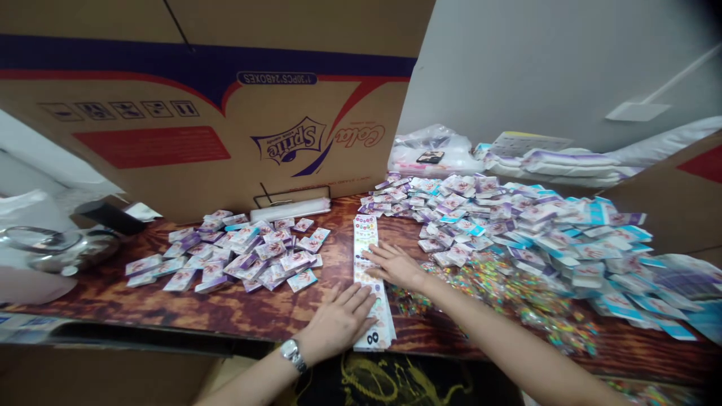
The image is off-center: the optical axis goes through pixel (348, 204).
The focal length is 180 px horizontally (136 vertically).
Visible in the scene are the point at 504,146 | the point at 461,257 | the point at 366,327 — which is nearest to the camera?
the point at 366,327

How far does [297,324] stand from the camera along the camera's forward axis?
1.155 ft

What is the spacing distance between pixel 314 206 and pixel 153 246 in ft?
1.562

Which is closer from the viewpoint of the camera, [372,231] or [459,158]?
[372,231]

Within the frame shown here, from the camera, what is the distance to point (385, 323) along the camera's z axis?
0.319 metres

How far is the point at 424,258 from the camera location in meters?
0.485

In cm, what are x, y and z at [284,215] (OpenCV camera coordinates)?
(-20.6, 4.7, 56.6)

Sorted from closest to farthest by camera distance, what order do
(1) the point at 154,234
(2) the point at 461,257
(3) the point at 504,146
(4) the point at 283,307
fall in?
(4) the point at 283,307, (2) the point at 461,257, (1) the point at 154,234, (3) the point at 504,146

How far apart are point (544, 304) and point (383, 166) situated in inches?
23.66

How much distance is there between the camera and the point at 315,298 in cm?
39.0

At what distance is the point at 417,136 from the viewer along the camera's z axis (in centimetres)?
80.9

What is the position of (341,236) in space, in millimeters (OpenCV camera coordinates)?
(-24, 131, 533)

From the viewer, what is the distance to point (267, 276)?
15.67 inches

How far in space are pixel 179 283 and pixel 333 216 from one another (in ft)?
1.419

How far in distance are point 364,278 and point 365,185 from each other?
41.0 cm

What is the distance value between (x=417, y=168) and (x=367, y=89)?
1.221 feet

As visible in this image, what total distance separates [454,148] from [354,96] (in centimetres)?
53.2

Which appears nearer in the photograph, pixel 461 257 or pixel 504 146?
pixel 461 257

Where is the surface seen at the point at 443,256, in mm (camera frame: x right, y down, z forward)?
(245, 182, 459)

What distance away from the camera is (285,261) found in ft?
1.319

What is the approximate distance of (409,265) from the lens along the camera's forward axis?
1.125 feet

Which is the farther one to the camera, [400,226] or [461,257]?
[400,226]

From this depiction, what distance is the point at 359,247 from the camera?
444mm
